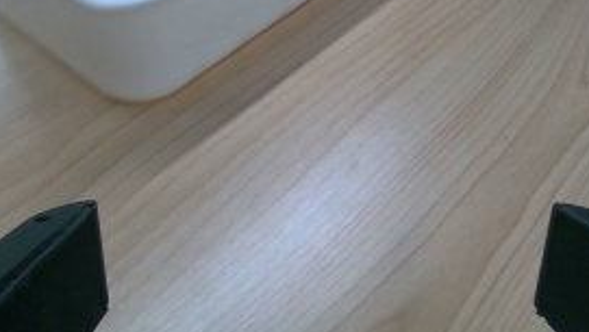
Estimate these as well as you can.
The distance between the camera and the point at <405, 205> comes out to 16.6 centimeters.
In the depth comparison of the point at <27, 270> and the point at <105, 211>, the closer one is the point at <27, 270>.
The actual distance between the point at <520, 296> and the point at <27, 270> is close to 13.9 centimeters.
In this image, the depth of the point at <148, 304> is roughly 14.0 centimeters.
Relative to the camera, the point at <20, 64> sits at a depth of 19.8 centimeters.
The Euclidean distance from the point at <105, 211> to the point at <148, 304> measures 3.8 centimeters.
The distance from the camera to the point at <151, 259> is 14.8 centimeters.
